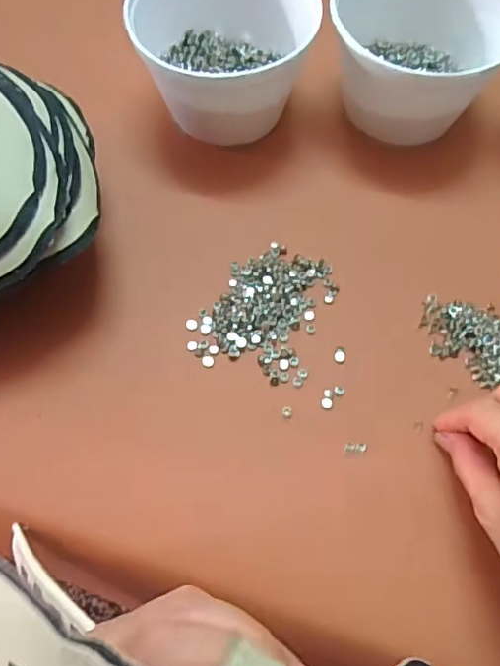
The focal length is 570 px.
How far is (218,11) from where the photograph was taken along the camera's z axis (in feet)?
1.461

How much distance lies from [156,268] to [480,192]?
24.6cm

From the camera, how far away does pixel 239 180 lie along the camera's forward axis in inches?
16.76

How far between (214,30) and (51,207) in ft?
0.777

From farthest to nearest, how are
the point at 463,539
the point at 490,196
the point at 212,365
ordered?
the point at 490,196, the point at 212,365, the point at 463,539

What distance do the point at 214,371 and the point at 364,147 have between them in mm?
224

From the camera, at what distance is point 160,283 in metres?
0.382

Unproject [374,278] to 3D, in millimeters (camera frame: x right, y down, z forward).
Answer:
(85, -37, 392)

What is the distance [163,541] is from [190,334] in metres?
0.128

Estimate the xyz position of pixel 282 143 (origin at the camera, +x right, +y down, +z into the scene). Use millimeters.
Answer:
(26, -147, 446)

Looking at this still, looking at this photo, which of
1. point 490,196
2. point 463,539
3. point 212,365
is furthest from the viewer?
point 490,196

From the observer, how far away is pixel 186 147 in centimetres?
43.5

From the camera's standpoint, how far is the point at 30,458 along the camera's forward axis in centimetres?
33.5

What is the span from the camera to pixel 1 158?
0.305 m

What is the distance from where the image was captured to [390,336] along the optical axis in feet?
1.226

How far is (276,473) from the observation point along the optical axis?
0.339 m

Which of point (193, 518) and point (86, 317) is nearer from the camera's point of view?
point (193, 518)

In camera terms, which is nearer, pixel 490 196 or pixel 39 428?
pixel 39 428

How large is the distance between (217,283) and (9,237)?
13.5 cm

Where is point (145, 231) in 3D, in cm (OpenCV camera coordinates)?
(-7.2, -6.9, 39.4)

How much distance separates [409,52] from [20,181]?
33.3 cm

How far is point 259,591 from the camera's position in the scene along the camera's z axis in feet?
1.045

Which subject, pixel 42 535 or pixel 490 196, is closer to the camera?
pixel 42 535
